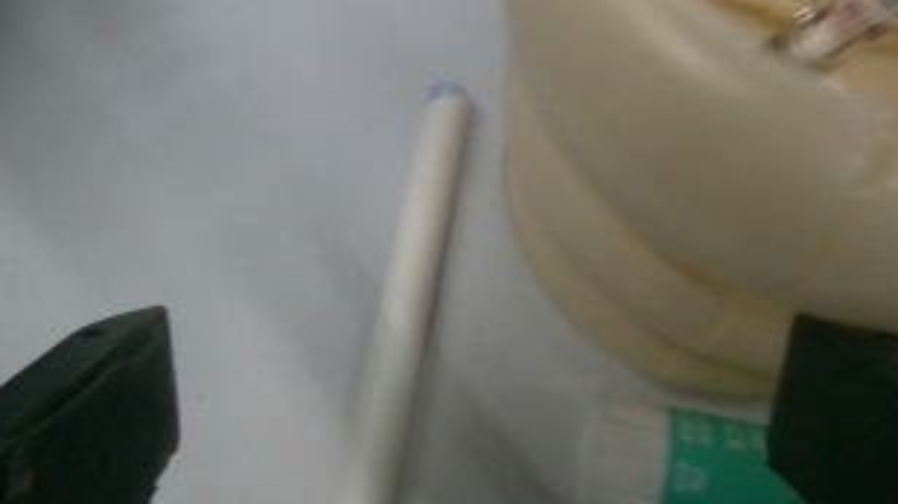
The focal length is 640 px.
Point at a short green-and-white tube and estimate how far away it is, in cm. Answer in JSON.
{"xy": [704, 482], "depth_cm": 12.1}
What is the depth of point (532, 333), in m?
0.157
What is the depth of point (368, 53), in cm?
18.6
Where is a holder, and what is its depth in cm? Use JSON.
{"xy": [724, 170], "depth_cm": 6.6}
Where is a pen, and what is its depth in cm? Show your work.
Location: (397, 374)
Edges: (365, 362), (417, 372)
Apparent size = sqrt((417 - 365)^2 + (372 - 362)^2) = 53 px
Physical size ≈ 1.3 cm
Distance from the camera = focal length * physical size / apparent size = 640 * 1.3 / 53 = 15.7 cm
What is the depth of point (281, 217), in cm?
17.6
